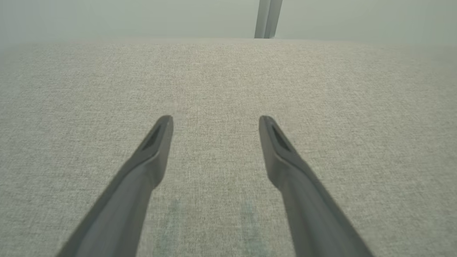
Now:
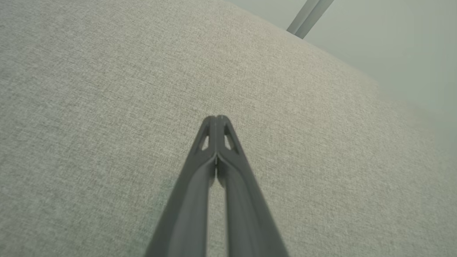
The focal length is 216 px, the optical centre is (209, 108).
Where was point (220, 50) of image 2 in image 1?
[164, 104]
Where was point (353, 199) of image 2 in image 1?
[380, 229]
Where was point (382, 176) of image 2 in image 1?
[409, 173]
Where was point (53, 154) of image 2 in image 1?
out of view
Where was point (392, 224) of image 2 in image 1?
[446, 238]
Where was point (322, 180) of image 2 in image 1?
hidden
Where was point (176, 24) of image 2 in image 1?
[111, 96]
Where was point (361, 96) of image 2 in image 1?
[348, 75]
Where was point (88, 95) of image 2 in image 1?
[12, 238]
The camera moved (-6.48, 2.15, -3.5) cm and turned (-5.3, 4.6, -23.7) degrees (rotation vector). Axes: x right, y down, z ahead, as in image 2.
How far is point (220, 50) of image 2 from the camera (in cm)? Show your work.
Same point in image 1: (164, 104)
Lens distortion: small
Corrected for the turn = (164, 104) rotated by (5.3, -4.6, 23.7) degrees = (155, 62)
Parallax in x = 155 - 220 = -65 px
Pixels from centre = 155 - 209 = -54 px
Depth = (focal length * move right - pixels from centre * move ahead) / parallax = (216 * (-6.48) - (-54) * (-3.5)) / (-65) = (-1399.68 - 189) / (-65) = -1588.68 / (-65) = 24.4 cm
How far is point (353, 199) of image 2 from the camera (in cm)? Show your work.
Same point in image 1: (380, 229)
Lens distortion: too large to triangulate
Depth by eye ≈ 18.3 cm
